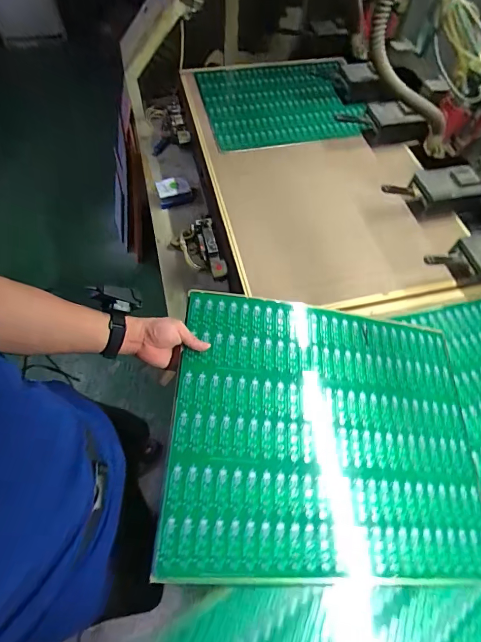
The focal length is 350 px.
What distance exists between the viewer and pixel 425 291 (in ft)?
2.829

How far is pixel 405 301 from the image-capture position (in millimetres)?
843

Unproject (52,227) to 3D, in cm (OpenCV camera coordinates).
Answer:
(-109.8, -54.8, 207.2)

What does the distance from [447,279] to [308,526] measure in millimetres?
673

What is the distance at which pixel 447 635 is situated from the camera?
507 mm

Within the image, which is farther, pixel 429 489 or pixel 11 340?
pixel 429 489

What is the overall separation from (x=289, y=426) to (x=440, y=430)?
0.299 metres

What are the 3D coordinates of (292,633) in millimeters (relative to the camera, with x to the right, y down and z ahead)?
(68, 412, 467)

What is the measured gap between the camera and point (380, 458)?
601 millimetres

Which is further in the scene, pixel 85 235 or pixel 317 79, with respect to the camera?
pixel 85 235

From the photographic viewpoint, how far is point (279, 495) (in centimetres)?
53.8

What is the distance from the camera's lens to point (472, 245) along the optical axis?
0.851 metres

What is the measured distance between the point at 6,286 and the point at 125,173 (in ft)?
5.015

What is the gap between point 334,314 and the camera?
70.7 centimetres

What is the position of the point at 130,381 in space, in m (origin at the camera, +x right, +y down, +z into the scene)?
(-0.516, 0.287, 1.671)

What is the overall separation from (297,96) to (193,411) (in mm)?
1199

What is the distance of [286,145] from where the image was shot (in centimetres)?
109.7

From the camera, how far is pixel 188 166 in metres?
1.398

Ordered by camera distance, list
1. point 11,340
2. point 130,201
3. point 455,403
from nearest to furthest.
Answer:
1. point 11,340
2. point 455,403
3. point 130,201

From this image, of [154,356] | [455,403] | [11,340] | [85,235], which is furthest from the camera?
[85,235]

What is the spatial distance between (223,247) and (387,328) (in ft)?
1.614

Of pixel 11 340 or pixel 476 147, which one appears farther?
pixel 476 147

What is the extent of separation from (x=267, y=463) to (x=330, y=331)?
27.8cm
